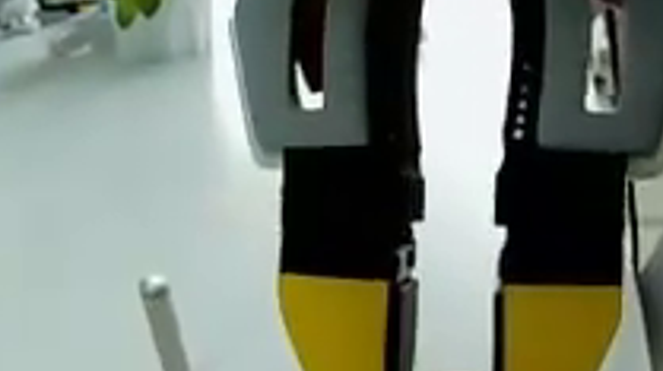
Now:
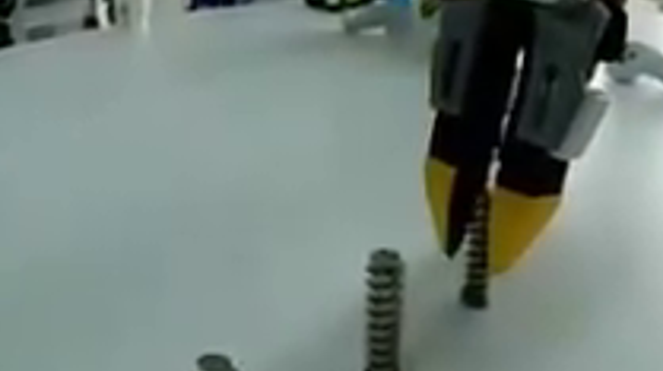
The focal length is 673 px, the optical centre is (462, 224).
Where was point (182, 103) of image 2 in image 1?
out of view
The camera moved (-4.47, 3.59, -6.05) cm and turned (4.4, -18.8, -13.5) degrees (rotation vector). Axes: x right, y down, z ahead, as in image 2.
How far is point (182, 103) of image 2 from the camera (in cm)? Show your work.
In image 1: out of view, so can't triangulate
Estimated depth ≈ 64.4 cm
